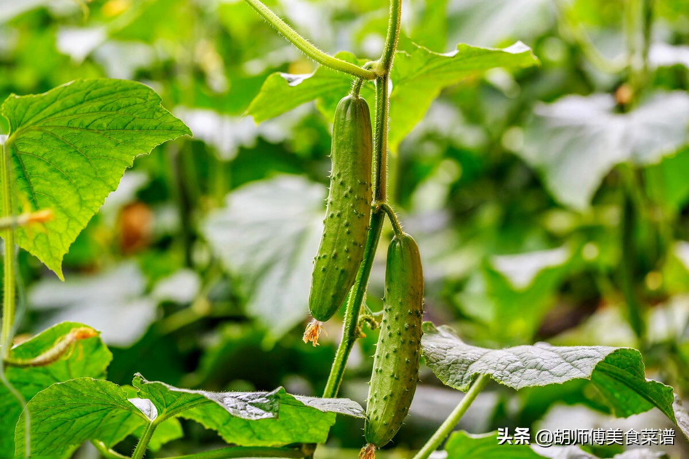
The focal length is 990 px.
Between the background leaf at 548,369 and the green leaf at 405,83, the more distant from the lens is the green leaf.
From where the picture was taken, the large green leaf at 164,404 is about 45.3 cm away.
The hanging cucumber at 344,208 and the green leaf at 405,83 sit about 11.1 cm from each other.
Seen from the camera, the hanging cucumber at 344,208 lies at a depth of 44.8 cm.
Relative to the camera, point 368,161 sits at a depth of 45.4 cm.
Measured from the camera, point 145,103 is 45.0 cm away.
